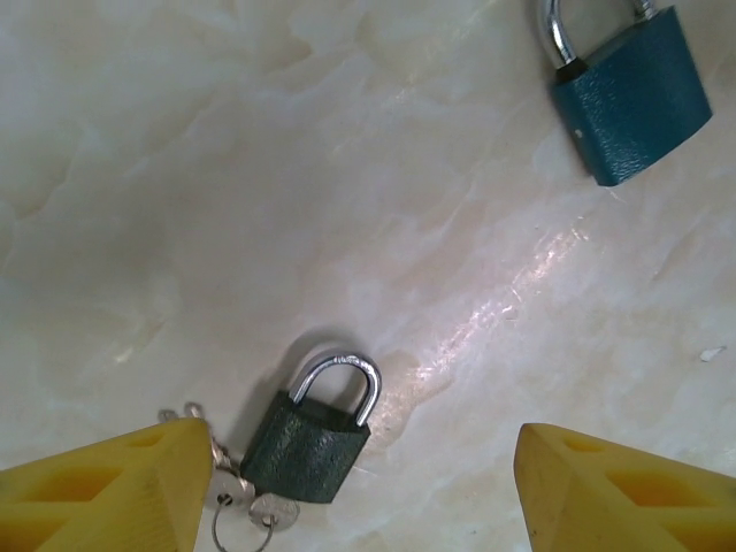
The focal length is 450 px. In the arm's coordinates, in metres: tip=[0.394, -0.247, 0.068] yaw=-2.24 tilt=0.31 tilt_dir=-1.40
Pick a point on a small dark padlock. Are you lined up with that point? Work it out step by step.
Small dark padlock: at (308, 443)
Spot straight below the gripper: (331, 357)
Offset right in the picture: about -0.008 m
Offset up in the picture: about -0.024 m
Picture right, in the arm's axes = (cos(yaw), sin(yaw)) = (cos(-2.24), sin(-2.24)) = (-0.620, -0.784)
Picture up, in the arm's axes = (-sin(yaw), cos(yaw)) = (0.784, -0.620)
Move = offset right * picture right + offset up * picture up = -0.008 * (-0.620, -0.784) + (-0.024) * (0.784, -0.620) = (-0.014, 0.021) m
Target = tip + move = (0.394, -0.247) + (-0.014, 0.021) = (0.380, -0.226) m
Length of the move = sqrt((-0.014)^2 + 0.021^2) = 0.025 m
Lined up (within 0.02 m)? 0.025 >= 0.02, so no
